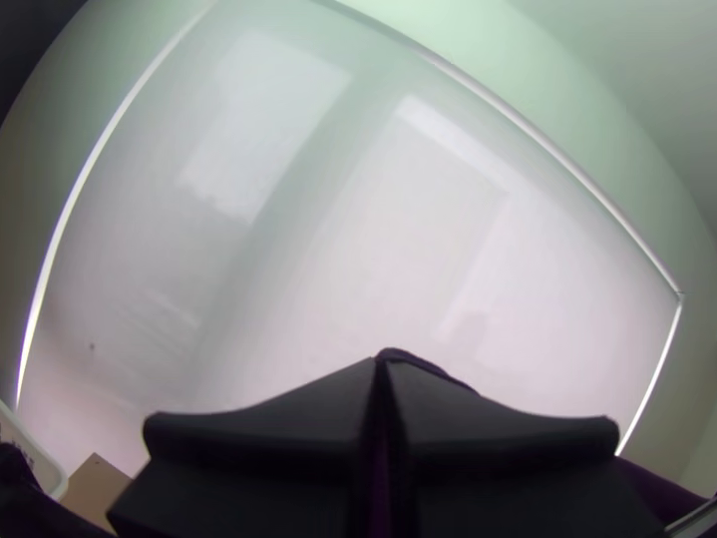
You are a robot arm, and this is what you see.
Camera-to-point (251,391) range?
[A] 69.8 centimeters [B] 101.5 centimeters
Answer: [A]
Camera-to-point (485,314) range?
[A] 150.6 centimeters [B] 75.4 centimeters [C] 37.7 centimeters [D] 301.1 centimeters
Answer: [B]
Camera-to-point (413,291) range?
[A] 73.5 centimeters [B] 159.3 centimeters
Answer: [A]
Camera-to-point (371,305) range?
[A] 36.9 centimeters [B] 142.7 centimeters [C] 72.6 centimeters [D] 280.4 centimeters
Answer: [C]
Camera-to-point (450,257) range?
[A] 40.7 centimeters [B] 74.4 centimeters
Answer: [B]
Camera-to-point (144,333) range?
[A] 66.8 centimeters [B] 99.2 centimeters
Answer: [A]
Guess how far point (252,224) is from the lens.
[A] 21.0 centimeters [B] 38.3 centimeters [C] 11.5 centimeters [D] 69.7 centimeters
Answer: [D]
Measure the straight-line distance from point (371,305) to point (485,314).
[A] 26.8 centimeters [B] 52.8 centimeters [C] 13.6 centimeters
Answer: [A]
